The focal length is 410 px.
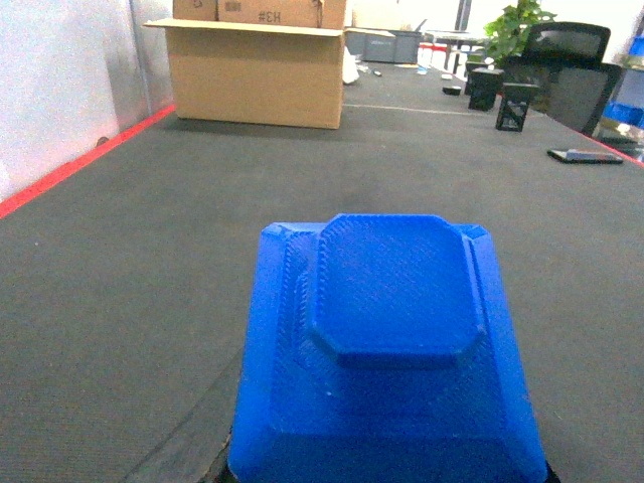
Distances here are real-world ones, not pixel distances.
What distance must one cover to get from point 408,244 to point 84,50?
1.053m

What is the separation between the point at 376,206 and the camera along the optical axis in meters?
0.717

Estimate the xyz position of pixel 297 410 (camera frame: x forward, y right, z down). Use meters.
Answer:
(0.060, -0.005, 0.024)

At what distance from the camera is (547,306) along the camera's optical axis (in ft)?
1.601

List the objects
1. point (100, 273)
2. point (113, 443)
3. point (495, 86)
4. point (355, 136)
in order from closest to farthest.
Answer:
1. point (113, 443)
2. point (100, 273)
3. point (355, 136)
4. point (495, 86)

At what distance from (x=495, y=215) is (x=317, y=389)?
71.9cm

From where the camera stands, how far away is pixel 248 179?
31.17 inches

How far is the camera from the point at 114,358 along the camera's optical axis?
0.379 metres

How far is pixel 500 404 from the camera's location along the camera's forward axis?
6.2 centimetres

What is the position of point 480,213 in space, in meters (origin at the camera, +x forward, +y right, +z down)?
(0.718, 0.265, -0.066)

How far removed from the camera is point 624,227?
69.9cm

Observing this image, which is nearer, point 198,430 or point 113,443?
point 198,430

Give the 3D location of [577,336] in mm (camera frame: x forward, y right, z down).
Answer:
(442, 269, 94)

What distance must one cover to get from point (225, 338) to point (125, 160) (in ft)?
1.994

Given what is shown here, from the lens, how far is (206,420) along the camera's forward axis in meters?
0.068

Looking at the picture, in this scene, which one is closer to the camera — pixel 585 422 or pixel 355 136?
pixel 585 422

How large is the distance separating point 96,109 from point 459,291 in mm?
1067

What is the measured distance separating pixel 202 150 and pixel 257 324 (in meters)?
0.942

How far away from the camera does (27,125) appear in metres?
0.722

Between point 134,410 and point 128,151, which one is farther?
point 128,151

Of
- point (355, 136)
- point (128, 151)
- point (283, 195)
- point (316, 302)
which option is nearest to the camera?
point (316, 302)

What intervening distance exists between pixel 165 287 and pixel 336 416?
1.516ft

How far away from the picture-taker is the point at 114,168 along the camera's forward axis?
31.81 inches
